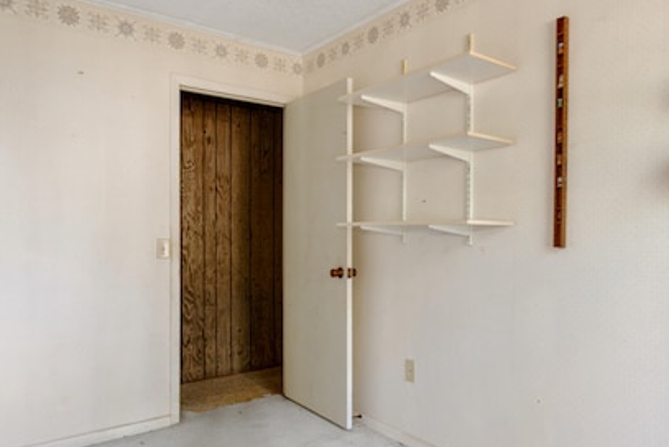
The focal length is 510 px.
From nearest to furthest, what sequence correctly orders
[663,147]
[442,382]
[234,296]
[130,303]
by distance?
[663,147] < [442,382] < [130,303] < [234,296]

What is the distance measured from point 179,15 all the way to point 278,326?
2.61m

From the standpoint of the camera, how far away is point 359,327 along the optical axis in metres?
3.10

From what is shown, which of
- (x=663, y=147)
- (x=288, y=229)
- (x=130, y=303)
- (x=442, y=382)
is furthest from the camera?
(x=288, y=229)

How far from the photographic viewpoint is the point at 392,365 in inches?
112

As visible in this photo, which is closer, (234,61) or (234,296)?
(234,61)

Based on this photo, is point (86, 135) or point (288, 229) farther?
point (288, 229)

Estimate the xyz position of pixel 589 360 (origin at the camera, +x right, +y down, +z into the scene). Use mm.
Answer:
(975, 525, 1858)

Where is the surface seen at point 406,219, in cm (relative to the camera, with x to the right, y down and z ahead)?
(39, -2, 270)

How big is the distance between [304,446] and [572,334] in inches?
62.1

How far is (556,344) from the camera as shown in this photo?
1.97 metres

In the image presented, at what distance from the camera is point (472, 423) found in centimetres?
233

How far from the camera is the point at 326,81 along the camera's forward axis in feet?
11.2

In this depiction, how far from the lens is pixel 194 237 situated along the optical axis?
13.6 feet

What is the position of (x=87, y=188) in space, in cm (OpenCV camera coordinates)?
(-133, -18, 289)

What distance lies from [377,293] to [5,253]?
1923 mm

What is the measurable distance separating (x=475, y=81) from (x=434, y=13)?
19.6 inches

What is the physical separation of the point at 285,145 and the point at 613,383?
99.5 inches

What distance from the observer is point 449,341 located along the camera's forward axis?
2.47 m

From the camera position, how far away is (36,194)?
276 centimetres

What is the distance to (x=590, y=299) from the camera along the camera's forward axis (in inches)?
73.2

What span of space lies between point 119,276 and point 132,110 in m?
0.94

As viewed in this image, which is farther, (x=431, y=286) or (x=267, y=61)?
(x=267, y=61)
